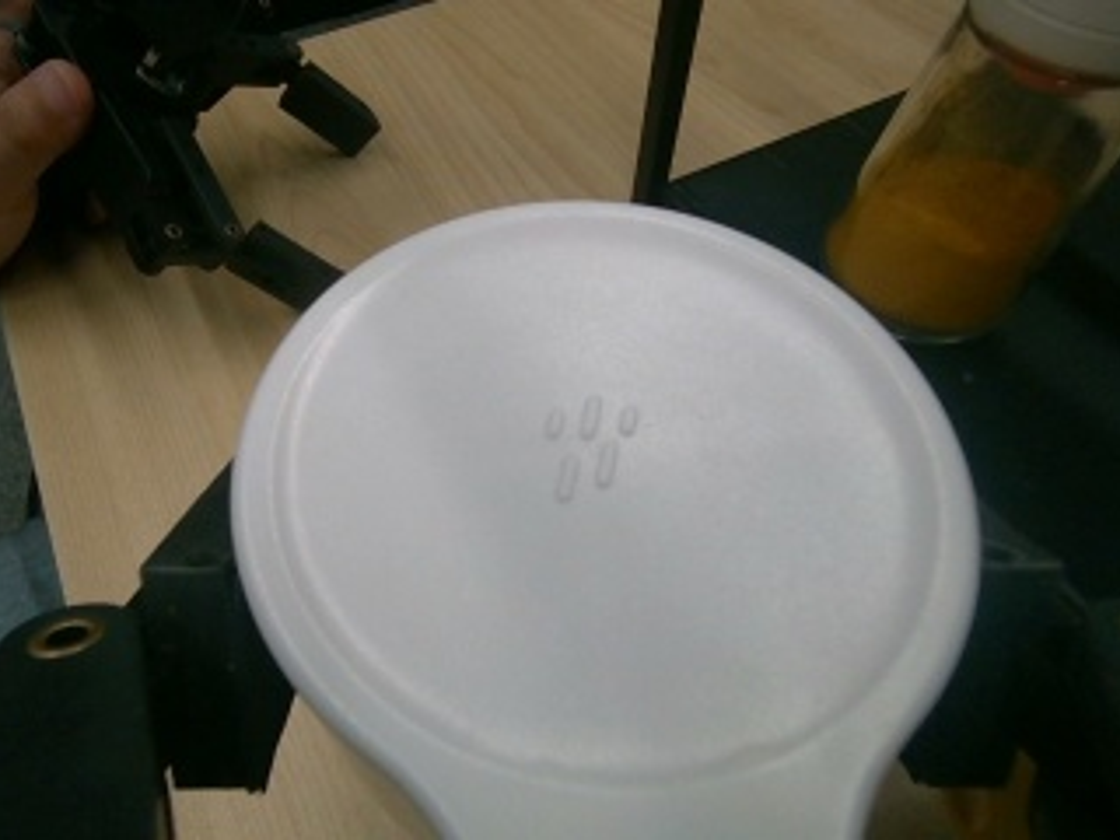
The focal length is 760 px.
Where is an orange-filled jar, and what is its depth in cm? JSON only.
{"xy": [1037, 92], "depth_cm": 19.0}
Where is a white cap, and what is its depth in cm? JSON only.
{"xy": [1118, 40], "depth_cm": 17.3}
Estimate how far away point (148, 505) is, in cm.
25.0
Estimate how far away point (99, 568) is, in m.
0.237
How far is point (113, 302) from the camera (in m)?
0.301
